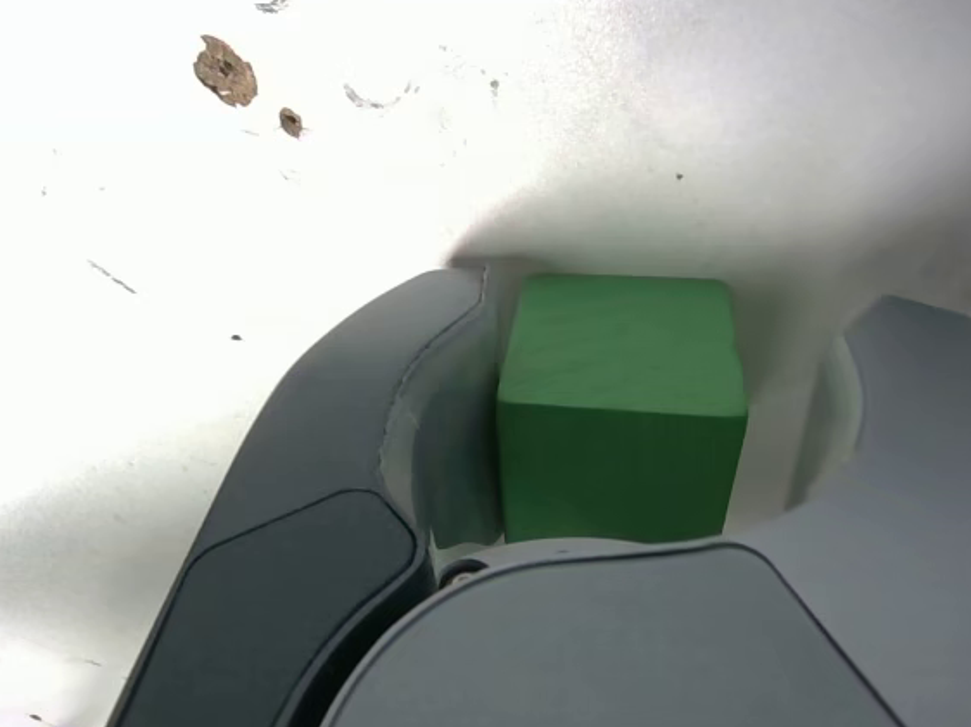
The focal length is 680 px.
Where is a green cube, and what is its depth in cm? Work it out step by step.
Pixel: (624, 404)
Opposite edges: (498, 408), (747, 408)
Size in pixels = 747 − 498 = 249 px
True size ≈ 3.9 cm
Distance = focal length × true size / size in pixels = 680 × 3.9 / 249 = 10.7 cm
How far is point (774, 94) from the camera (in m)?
0.112
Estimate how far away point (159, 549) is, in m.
0.233
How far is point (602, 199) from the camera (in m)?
0.129
